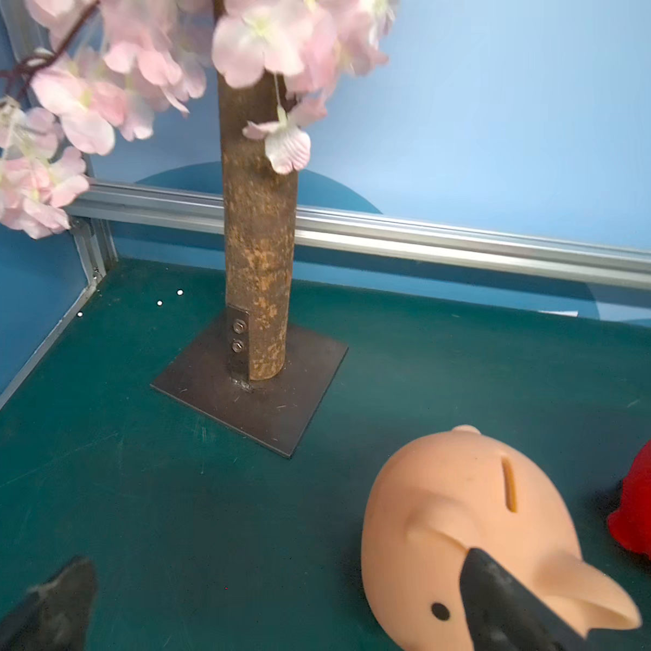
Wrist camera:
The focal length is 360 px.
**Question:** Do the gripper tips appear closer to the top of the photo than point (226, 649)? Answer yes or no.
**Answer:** Yes.

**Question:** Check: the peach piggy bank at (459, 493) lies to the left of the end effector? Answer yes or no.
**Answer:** No.

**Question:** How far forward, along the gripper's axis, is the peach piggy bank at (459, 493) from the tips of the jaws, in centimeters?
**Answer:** Roughly 5.1 cm ahead of the tips.

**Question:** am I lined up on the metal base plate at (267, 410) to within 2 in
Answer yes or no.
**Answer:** No.

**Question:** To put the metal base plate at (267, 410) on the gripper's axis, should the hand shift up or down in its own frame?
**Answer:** In gripper coordinates, pointing straight at the metal base plate at (267, 410) requires the gripper to move down.

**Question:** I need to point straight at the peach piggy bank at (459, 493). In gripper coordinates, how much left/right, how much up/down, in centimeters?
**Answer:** You'd move 8.0 cm to the right and 3.9 cm down.

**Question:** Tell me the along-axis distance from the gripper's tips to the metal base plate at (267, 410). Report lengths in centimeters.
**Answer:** Roughly 18.6 cm ahead of the tips.

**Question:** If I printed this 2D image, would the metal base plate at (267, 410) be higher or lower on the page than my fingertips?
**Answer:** In the 2D image, the metal base plate at (267, 410) appears higher than the fingertips.

